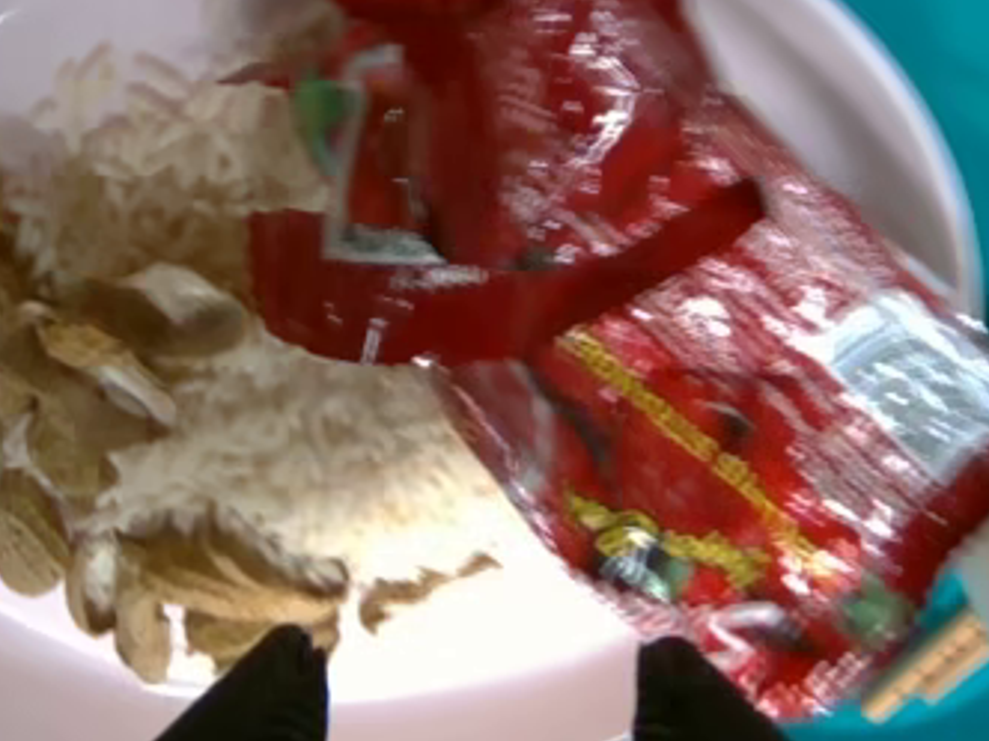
- Determine where the crinkled red wrapper lies with respect to the gripper's fingertips, reporting x, y, z in centimeters with camera axes x forward, y left, z up.
= (2.5, -3.2, 2.5)
